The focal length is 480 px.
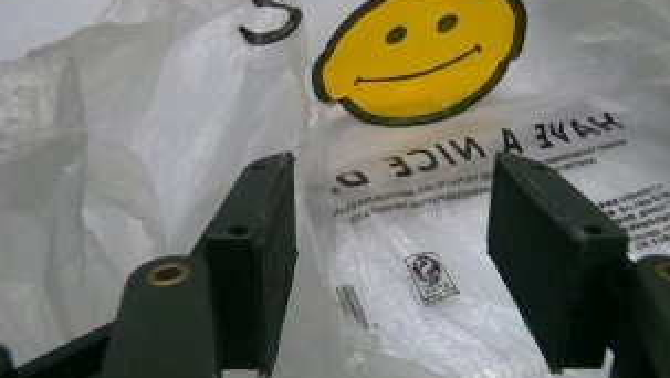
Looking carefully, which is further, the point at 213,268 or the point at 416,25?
the point at 416,25

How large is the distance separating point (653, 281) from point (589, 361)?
2.1 centimetres

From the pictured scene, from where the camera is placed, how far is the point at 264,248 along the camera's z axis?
76mm

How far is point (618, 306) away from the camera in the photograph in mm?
72

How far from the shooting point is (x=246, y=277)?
2.95 inches

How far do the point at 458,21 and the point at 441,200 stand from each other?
93 mm

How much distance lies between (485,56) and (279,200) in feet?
0.684

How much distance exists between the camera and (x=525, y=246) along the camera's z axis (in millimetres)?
90

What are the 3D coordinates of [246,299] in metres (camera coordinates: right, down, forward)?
(-0.014, 0.017, 0.076)

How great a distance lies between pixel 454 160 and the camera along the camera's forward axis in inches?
9.36

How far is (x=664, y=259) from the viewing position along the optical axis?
6.9 centimetres

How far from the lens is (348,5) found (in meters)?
0.218

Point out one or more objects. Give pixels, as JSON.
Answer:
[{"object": "bag", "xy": [151, 120]}]

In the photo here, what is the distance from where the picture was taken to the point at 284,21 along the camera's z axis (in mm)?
199

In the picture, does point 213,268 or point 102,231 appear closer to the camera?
point 213,268

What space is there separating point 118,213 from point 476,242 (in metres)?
0.157

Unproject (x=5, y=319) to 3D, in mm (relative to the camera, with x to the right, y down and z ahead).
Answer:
(-123, 49, 184)

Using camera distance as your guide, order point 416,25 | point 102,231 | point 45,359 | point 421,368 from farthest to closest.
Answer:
1. point 416,25
2. point 102,231
3. point 421,368
4. point 45,359
